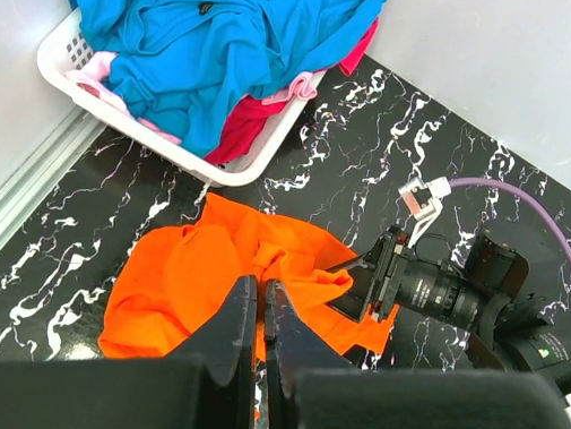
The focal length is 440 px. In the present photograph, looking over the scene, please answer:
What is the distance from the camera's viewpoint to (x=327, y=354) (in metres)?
0.085

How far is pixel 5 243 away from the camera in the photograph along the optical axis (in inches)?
18.39

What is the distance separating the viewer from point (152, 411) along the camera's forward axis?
0.036 meters

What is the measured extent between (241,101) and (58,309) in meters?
0.313

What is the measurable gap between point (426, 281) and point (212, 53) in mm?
318

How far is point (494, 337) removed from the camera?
1.347 feet

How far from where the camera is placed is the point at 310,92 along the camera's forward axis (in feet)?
1.654

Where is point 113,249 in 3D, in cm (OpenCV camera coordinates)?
(-19.7, 4.0, 49.5)

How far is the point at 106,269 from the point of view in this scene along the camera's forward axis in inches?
19.12

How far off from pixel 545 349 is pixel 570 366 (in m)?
0.022

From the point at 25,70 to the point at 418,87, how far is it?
21.86 inches

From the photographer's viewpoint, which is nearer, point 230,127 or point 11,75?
point 11,75

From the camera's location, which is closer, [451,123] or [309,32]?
[309,32]

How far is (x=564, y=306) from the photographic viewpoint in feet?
2.151

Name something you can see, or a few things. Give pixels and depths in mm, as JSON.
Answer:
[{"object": "teal-blue t-shirt", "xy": [212, 28], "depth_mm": 447}, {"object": "white slatted basket", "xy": [201, 166], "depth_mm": 448}]

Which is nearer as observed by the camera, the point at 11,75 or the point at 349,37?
the point at 11,75

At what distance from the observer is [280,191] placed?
0.585 metres

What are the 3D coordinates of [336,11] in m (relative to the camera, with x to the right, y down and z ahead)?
(0.058, -0.233, 0.521)
